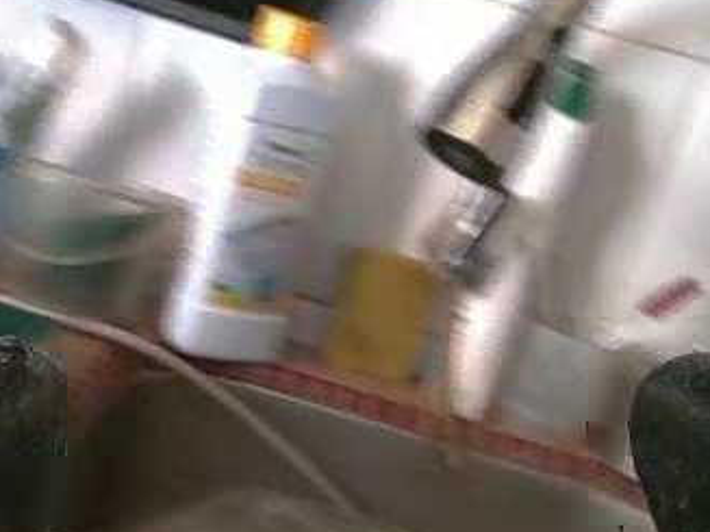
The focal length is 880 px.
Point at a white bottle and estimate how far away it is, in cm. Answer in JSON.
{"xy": [229, 298], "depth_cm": 57.4}
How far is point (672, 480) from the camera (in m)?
0.093
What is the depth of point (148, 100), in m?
0.640
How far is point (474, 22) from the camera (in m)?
0.602
